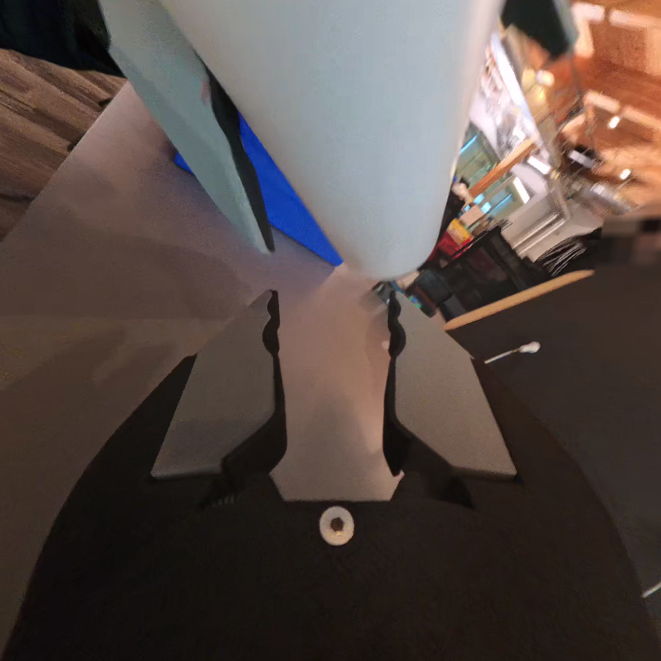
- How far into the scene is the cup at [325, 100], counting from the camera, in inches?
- 2.3 inches
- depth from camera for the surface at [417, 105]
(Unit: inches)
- 2.4 inches
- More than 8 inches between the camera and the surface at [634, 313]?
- yes
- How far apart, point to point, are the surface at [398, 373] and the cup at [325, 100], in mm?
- 68 millimeters
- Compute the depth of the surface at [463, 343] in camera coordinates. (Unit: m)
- 0.352 meters
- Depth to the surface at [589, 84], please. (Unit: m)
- 3.932 meters
